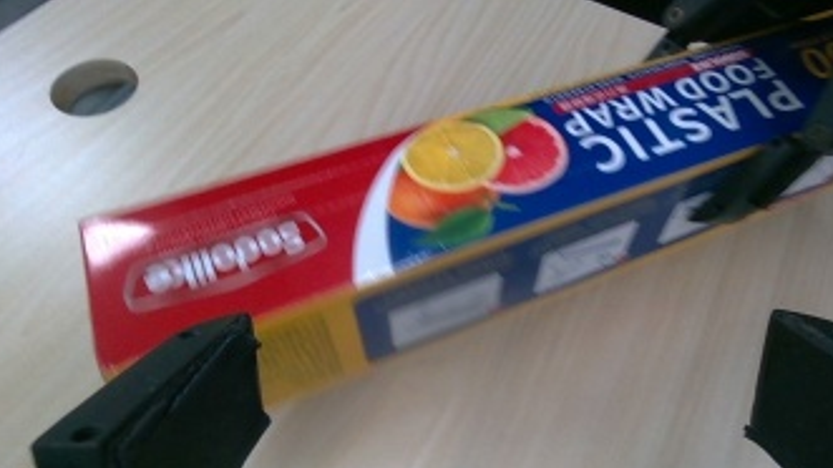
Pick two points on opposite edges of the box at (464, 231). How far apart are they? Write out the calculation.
Real span ≈ 20.5 cm
Edges: (94, 335), (753, 150)
Span in the image = √((753 - 94)² + (335 - 150)²) = 684 px
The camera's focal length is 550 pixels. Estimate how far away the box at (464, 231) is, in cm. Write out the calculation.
Depth = focal length · real span / span in the image = 550 · 20.5 / 684 = 16.5 cm
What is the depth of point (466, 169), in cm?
17.0
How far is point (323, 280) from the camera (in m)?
0.15
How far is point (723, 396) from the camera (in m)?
0.26
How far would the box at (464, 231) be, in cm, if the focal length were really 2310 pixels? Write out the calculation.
Depth = focal length · real span / span in the image = 2310 · 20.5 / 684 = 69.2 cm
